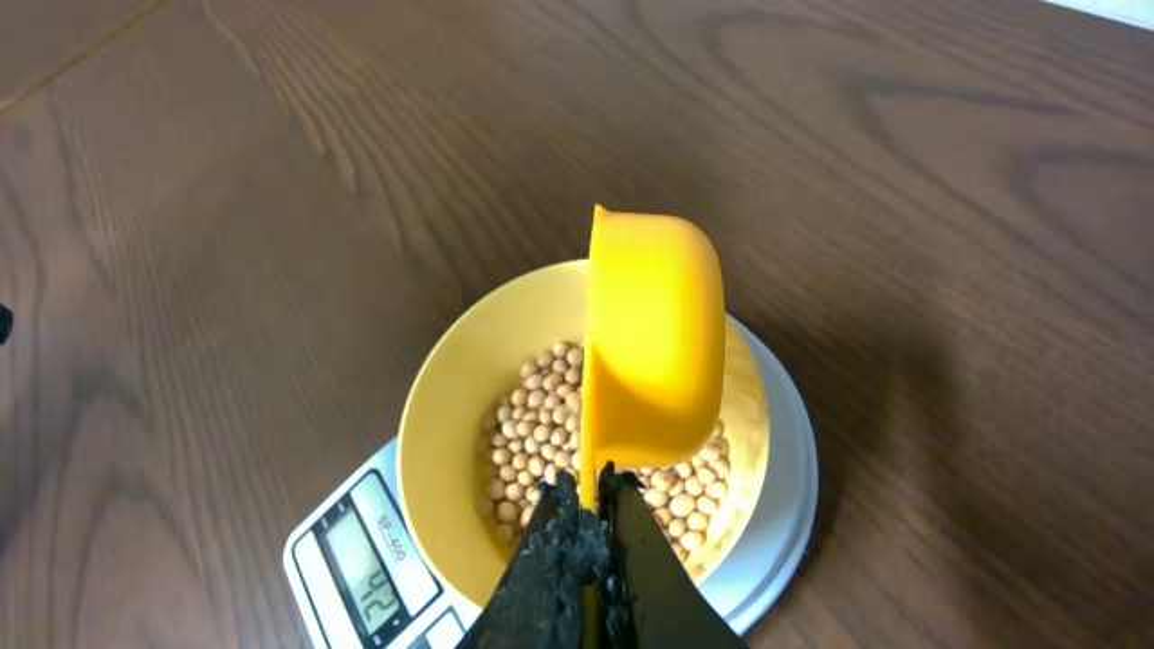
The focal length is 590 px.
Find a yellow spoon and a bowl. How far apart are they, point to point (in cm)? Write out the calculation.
Yellow spoon: at (655, 316), depth ≈ 10.8 cm
Bowl: at (527, 316), depth ≈ 22.2 cm
Difference across the image ≈ 3.2 cm
Depth difference = 22.2 - 10.8 = 11.4 cm
Total distance = √(difference across the image² + depth difference²) = √(3.2² + 11.4²) = 11.8 cm
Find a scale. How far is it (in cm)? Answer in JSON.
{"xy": [374, 603], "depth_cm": 23.8}
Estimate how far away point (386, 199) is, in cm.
38.7
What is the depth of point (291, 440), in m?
0.31
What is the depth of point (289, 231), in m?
0.40
